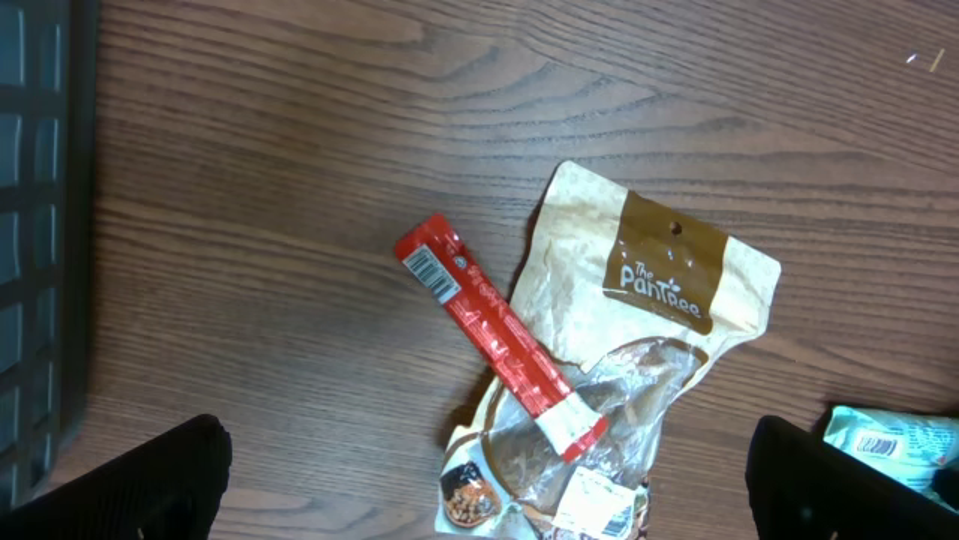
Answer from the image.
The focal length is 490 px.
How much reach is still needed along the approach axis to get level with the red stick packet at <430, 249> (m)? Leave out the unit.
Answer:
0.18
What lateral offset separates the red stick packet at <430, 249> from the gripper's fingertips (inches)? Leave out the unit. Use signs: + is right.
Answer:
-1
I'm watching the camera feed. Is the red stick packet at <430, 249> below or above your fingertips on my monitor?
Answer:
above
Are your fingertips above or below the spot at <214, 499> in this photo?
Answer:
above
